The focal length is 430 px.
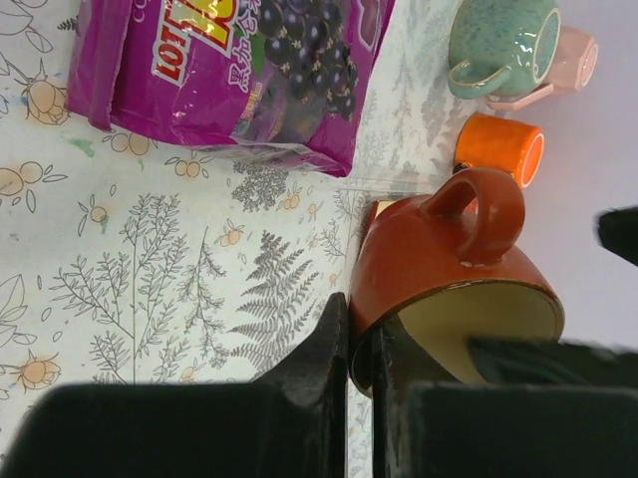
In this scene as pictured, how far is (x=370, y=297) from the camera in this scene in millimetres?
115

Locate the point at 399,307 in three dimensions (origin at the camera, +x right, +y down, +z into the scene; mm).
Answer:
(20, 17, 106)

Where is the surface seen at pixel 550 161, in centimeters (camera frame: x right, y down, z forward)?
(31.5, -10.5, 55.6)

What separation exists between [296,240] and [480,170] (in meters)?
0.265

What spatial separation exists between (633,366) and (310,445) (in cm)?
6.2

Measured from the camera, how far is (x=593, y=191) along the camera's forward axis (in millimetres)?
524

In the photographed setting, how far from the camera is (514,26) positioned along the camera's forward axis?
0.390 meters

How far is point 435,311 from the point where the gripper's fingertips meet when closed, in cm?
2.7

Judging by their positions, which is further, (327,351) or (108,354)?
(108,354)

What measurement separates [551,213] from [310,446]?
60.6 cm

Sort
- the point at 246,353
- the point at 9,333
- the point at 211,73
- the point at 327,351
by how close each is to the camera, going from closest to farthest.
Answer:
the point at 327,351 → the point at 211,73 → the point at 9,333 → the point at 246,353

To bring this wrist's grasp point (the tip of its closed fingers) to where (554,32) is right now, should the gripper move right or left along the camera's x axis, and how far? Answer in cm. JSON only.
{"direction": "right", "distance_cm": 22.5}

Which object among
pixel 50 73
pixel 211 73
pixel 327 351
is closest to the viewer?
pixel 327 351

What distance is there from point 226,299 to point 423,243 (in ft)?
0.772

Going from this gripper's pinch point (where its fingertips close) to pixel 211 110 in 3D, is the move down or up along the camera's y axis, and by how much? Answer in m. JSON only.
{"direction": "up", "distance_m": 0.072}

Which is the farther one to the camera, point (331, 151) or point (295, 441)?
point (331, 151)

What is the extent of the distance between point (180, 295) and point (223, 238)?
0.153 feet

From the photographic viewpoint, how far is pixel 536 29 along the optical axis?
386 millimetres

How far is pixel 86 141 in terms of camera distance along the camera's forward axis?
0.221m

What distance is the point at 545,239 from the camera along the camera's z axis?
56.9 cm

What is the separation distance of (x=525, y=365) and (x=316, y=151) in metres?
0.166

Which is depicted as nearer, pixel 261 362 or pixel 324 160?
pixel 324 160

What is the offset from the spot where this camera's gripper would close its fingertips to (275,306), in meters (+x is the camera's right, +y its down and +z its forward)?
(-0.051, 0.037, 0.225)

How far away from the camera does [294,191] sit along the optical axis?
1.124ft

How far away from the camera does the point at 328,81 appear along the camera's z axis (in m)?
0.217

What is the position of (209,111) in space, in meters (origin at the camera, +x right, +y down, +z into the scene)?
(-0.043, -0.052, 0.179)

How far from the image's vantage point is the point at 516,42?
15.42 inches
